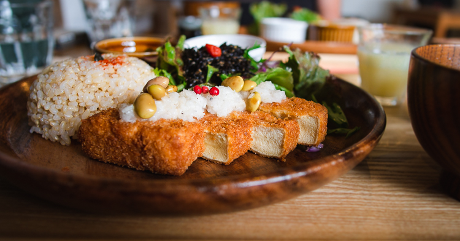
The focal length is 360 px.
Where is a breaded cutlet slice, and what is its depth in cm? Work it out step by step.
Position in the image: (141, 142)
Endpoints: (79, 135), (203, 150)
Size in the image = sqrt((203 - 79)**2 + (150 - 135)**2) = 125 px
Actual size ~ 7.5 cm
Depth = focal length * actual size / size in the image = 360 * 7.5 / 125 = 21.6 cm
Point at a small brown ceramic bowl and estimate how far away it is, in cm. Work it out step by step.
Position in the image: (130, 46)
Endpoints: (94, 46), (164, 42)
Size in the image = sqrt((164 - 94)**2 + (46 - 42)**2) = 70 px
Actual size ~ 6.7 cm
Depth = focal length * actual size / size in the image = 360 * 6.7 / 70 = 34.5 cm
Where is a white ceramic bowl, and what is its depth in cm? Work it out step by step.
Position in the image: (230, 40)
Endpoints: (185, 40), (266, 45)
Size in the image = sqrt((266 - 185)**2 + (45 - 40)**2) = 81 px
Actual size ~ 8.8 cm
Depth = focal length * actual size / size in the image = 360 * 8.8 / 81 = 39.1 cm
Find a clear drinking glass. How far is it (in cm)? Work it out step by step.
Position in the image: (387, 59)
Endpoints: (378, 101), (395, 26)
Size in the image = sqrt((395 - 378)**2 + (101 - 26)**2) = 77 px
Actual size ~ 7.3 cm
Depth = focal length * actual size / size in the image = 360 * 7.3 / 77 = 34.1 cm
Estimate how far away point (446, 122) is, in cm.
18.2
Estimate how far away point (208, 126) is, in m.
0.226
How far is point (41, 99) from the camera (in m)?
0.248
